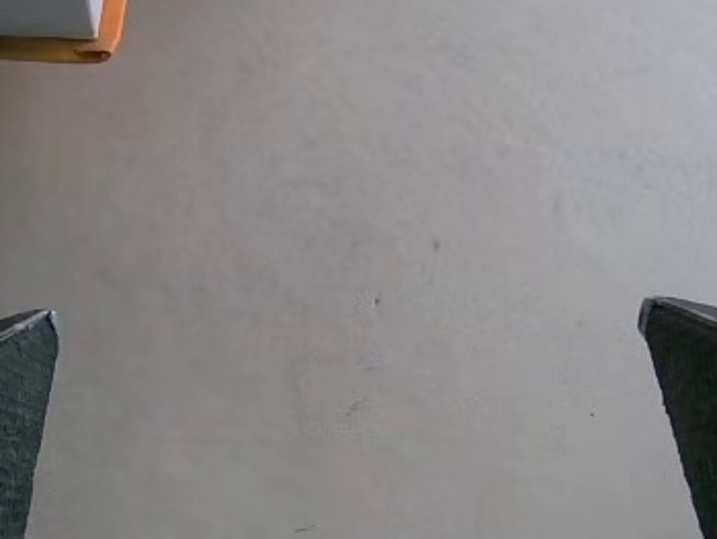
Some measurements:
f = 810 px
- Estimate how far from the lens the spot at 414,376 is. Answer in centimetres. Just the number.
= 15.9
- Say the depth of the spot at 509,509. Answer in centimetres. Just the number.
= 14.8
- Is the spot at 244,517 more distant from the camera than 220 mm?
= nope
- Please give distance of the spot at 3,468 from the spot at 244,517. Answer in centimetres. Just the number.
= 6.5
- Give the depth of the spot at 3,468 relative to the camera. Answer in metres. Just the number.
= 0.079
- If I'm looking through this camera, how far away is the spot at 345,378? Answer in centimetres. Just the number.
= 15.6
